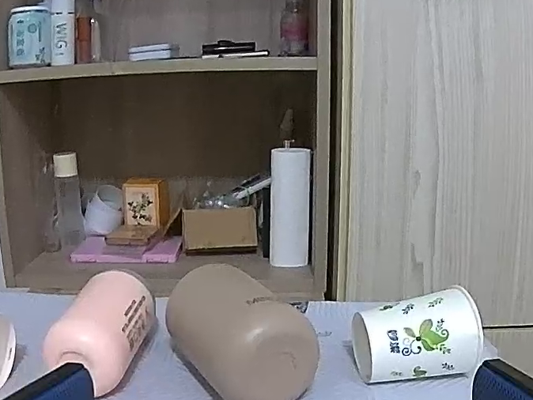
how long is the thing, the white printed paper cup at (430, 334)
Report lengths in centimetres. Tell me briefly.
9.3 cm, roughly.

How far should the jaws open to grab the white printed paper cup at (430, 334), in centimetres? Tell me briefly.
Best guess: 5.8 cm.

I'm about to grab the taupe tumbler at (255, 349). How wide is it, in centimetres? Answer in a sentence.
I'd estimate 7.2 cm.

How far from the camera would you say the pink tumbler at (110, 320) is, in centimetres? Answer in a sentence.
The pink tumbler at (110, 320) sits about 39.1 cm away.

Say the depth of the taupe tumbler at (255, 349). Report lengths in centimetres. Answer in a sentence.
The camera is 35.5 cm from the taupe tumbler at (255, 349).

